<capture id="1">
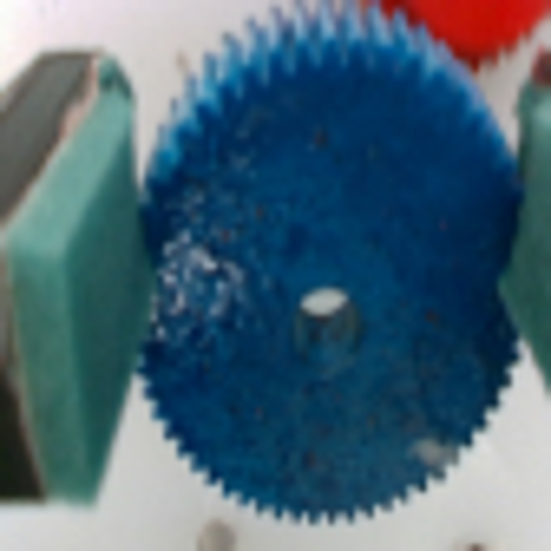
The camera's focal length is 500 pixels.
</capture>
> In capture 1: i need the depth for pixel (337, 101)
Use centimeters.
8.6 cm
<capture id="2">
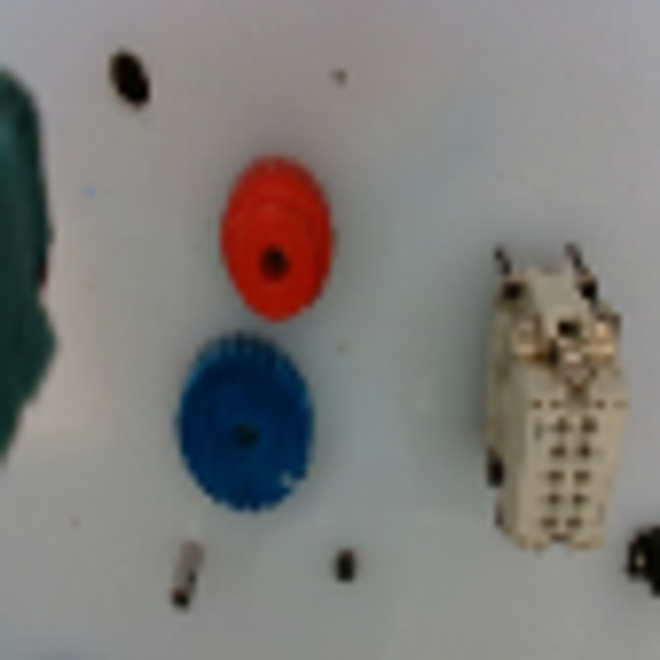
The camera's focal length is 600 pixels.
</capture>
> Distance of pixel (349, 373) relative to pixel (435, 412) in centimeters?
5.6 cm
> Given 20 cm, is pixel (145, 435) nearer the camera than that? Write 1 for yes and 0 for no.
0
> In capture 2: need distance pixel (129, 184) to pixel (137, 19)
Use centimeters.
8.9 cm
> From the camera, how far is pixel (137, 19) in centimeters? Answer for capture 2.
28.4 cm
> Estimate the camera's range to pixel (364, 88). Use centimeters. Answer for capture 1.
8.5 cm
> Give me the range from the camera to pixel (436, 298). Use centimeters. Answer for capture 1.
9.7 cm
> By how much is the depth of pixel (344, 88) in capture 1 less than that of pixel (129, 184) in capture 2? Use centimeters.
22.8 cm
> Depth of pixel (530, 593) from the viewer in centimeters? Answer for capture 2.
37.5 cm
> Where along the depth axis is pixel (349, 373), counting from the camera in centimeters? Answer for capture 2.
33.1 cm
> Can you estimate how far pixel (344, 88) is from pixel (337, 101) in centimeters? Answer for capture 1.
0.3 cm
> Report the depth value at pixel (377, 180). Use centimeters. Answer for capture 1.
8.9 cm
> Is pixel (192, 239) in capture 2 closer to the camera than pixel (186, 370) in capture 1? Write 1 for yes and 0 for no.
0
